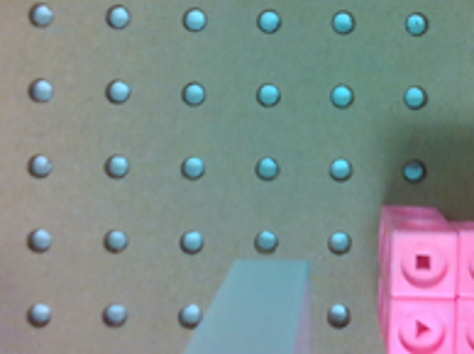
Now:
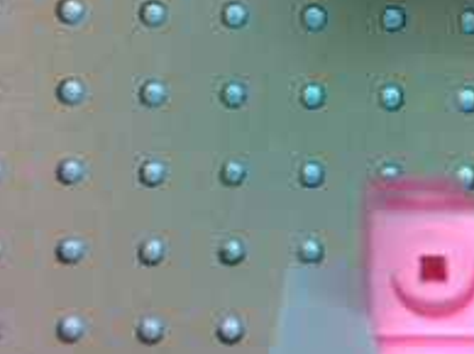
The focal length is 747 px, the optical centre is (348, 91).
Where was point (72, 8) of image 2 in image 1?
[119, 15]
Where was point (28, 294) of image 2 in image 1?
[77, 280]
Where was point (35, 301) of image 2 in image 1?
[84, 287]
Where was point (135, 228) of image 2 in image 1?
[177, 219]
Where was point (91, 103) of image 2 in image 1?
[137, 103]
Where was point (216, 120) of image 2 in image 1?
[253, 120]
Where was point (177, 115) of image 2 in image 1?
[217, 115]
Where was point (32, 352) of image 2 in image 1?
[81, 334]
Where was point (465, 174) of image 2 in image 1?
out of view
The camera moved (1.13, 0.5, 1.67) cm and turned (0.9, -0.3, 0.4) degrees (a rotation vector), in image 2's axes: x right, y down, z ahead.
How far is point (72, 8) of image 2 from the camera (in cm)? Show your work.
In image 1: (119, 15)
Lens distortion: small
Without the rotation = (119, 15) rotated by (-0.9, 0.3, -0.4) degrees = (123, 29)
Parallax in x = 123 - 72 = 51 px
Pixels from centre = 123 - 348 = -225 px
Depth = (focal length * move right - pixels from centre * move ahead) / parallax = (747 * 1.13 - (-225) * 1.67) / 51 = (844.11 - (-375.75)) / 51 = 1219.86 / 51 = 23.9 cm
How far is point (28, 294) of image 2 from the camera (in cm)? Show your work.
In image 1: (77, 280)
Lens distortion: small
Without the rotation = (77, 280) rotated by (-0.9, 0.3, -0.4) degrees = (82, 294)
Parallax in x = 82 - 28 = 54 px
Pixels from centre = 82 - 348 = -266 px
Depth = (focal length * move right - pixels from centre * move ahead) / parallax = (747 * 1.13 - (-266) * 1.67) / 54 = (844.11 - (-444.22)) / 54 = 1288.33 / 54 = 23.9 cm
